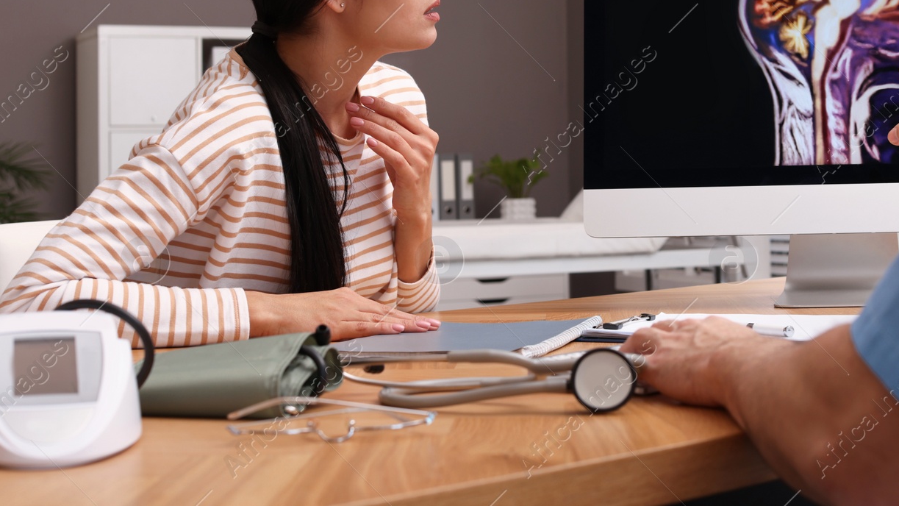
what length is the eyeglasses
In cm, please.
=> 17 centimetres
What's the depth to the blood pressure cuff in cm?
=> 120 centimetres
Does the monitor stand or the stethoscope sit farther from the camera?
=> the monitor stand
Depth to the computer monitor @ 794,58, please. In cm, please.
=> 188 centimetres
